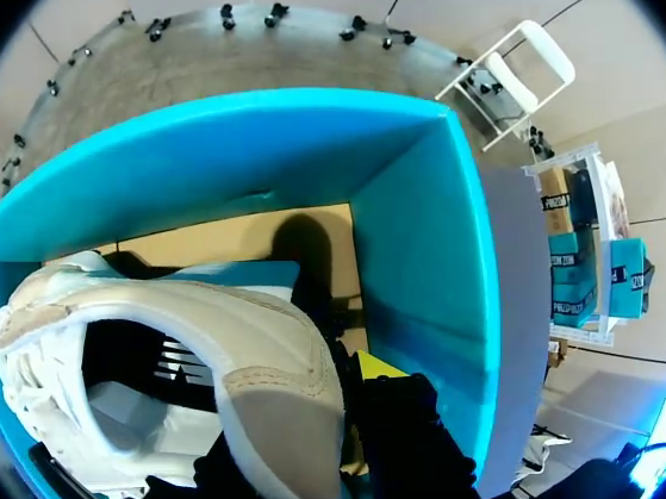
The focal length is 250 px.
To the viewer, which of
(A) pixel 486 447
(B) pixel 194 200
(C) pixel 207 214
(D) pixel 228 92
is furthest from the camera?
(D) pixel 228 92

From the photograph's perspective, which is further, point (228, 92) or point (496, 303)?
point (228, 92)

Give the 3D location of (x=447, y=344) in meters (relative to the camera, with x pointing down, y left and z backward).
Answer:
(0.042, -0.051, -0.099)

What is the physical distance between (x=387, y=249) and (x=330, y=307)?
7.9 cm

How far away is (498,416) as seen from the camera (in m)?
0.240

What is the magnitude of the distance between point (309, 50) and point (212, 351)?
4.992ft

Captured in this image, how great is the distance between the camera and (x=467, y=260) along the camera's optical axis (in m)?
0.082

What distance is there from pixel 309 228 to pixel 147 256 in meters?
0.142

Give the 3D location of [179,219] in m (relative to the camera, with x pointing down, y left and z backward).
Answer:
(-0.022, 0.110, -0.155)

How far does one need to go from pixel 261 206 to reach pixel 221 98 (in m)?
0.114

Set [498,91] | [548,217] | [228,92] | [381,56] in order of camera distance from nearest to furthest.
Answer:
[548,217] < [228,92] < [381,56] < [498,91]

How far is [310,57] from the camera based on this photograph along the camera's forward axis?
1.065m

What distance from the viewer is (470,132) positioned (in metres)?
1.277

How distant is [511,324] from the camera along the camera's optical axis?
0.826 feet

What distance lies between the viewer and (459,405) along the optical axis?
89 millimetres

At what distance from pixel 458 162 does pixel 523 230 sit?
28.7 cm

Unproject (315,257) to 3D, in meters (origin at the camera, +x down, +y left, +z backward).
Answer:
(0.007, 0.014, -0.201)

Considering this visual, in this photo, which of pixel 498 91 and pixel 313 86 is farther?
pixel 498 91

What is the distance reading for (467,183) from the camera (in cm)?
7.7

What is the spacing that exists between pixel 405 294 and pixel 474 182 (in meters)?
0.076

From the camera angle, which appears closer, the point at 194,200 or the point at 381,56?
the point at 194,200

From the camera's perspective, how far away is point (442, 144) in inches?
3.30

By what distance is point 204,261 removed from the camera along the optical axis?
181 mm
